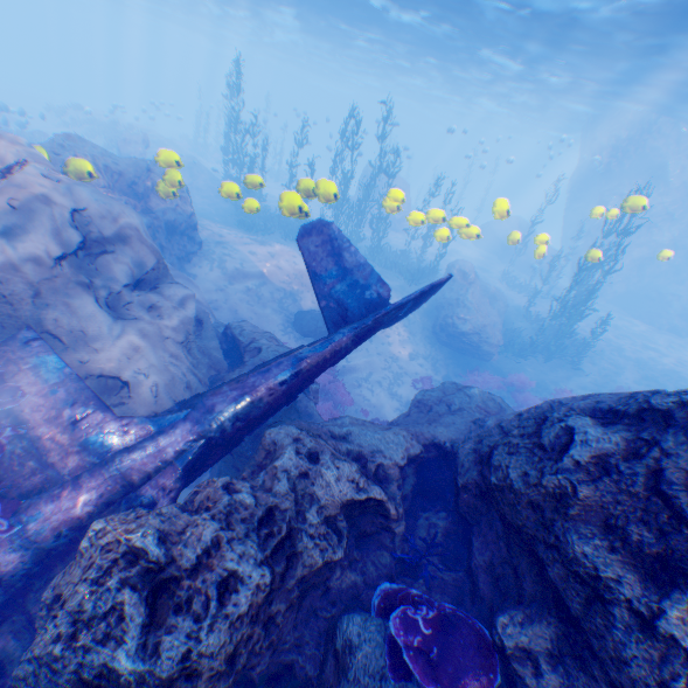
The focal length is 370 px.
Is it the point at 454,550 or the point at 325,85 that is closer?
the point at 454,550

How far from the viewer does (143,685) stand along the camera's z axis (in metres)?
2.86

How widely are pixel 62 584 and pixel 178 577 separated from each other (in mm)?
1114

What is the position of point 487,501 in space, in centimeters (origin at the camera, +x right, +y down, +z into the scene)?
(176, 194, 462)

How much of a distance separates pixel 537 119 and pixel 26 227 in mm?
47893

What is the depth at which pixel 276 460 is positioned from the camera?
4.50 m

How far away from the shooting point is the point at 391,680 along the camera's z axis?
3.67m

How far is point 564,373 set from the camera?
1940 cm

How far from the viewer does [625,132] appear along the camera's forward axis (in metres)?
27.0

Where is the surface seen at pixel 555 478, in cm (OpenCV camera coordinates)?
(198, 126, 354)

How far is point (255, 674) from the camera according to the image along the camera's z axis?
4.05 m

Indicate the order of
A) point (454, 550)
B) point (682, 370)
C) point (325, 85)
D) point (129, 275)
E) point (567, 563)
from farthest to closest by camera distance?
point (325, 85), point (682, 370), point (129, 275), point (454, 550), point (567, 563)

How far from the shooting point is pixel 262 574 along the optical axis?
3521 mm

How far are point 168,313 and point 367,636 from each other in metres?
6.46

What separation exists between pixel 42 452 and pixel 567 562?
20.4 ft

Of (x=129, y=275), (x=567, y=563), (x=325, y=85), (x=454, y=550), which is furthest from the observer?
(x=325, y=85)

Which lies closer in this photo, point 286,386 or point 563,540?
point 563,540

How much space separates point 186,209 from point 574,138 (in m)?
49.1

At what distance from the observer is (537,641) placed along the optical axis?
363cm

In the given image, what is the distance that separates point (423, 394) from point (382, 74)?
4442 cm

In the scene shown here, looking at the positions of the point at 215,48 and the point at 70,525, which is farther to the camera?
the point at 215,48

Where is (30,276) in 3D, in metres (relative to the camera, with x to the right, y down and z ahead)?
(-5.07, -1.10, 5.97)

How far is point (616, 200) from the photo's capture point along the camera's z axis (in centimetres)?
2800
